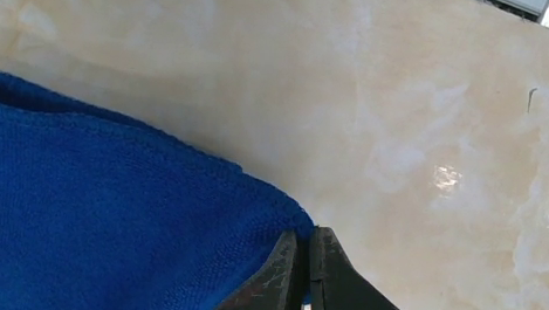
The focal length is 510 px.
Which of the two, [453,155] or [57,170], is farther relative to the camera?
[453,155]

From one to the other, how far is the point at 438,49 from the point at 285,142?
6.4 cm

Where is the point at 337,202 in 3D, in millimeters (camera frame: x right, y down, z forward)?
(25, 19, 195)

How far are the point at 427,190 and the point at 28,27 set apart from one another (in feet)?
0.495

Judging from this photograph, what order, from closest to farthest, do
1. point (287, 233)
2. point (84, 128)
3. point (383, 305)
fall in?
point (383, 305) → point (287, 233) → point (84, 128)

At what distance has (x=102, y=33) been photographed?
173 millimetres

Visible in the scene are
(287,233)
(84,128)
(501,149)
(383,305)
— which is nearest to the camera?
(383,305)

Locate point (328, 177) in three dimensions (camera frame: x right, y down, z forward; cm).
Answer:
(2.1, 0.8, 19.1)

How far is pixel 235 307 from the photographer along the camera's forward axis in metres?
0.088

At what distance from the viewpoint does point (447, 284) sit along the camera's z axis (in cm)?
20.8

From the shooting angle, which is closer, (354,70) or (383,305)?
(383,305)

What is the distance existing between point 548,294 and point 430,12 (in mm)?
136

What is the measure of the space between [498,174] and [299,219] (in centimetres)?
8.6

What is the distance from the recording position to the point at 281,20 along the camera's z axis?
17.1 cm

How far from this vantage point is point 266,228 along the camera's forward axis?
0.525ft

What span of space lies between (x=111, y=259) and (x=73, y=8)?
3.23 inches

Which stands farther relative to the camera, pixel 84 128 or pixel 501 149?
pixel 501 149

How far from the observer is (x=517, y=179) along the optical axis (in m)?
0.191

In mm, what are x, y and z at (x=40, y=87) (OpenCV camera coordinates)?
(-78, -23, 178)

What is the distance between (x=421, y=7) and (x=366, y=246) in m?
0.094

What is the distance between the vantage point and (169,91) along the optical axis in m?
0.180

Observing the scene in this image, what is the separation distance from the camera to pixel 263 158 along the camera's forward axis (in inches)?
7.40

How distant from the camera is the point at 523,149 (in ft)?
0.612
